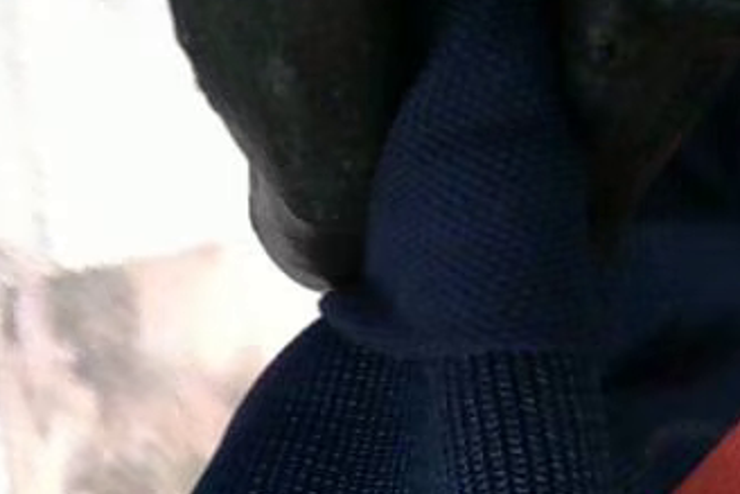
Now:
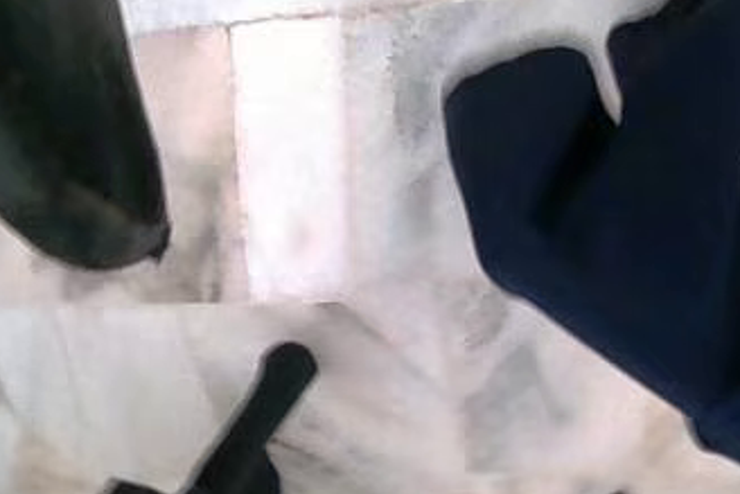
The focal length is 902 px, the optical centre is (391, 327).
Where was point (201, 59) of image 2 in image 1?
[221, 268]
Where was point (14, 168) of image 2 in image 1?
on the gripper
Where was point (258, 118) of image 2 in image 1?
[281, 320]
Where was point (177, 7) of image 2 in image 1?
[194, 221]
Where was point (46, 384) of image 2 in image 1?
out of view
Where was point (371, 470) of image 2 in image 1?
out of view
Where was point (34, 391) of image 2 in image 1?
out of view
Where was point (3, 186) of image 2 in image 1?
on the gripper
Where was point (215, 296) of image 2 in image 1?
out of view
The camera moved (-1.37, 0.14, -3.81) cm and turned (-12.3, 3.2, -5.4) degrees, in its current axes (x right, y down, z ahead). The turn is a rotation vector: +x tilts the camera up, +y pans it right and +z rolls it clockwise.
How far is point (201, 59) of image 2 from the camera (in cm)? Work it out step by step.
Match in image 1: (221, 268)
Lens distortion: small
Corrected for the turn = (221, 268) rotated by (12.3, -3.2, 5.4) degrees = (176, 46)
Parallax in x = 176 - 201 = -25 px
Pixels from centre = 176 - 391 = -215 px
Depth = (focal length · move right - pixels from centre · move ahead) / parallax = (902 · (-1.37) - (-215) · (-3.81)) / (-25) = (-1235.74 - 819.15) / (-25) = -2054.89 / (-25) = 82.2 cm
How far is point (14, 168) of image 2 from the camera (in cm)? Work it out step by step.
Match in image 1: it moves with the camera, so can't triangulate
Depth ≈ 7.5 cm
